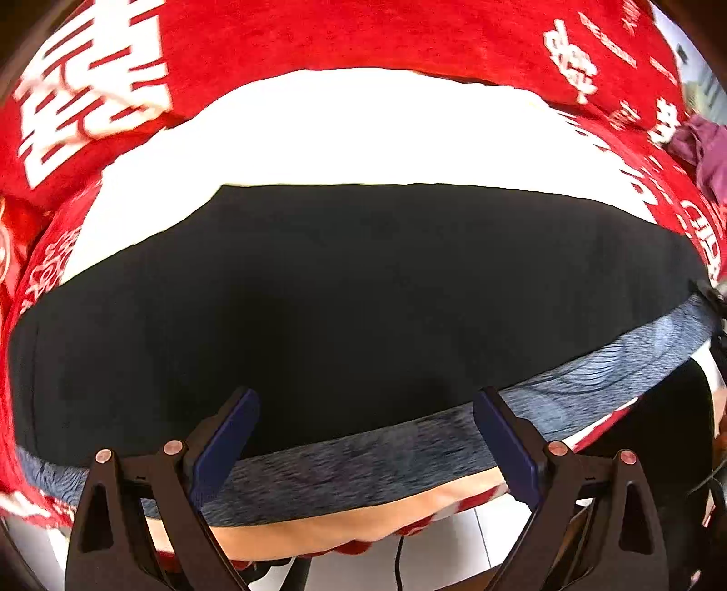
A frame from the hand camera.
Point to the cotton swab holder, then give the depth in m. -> Not in frame
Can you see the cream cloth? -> Yes
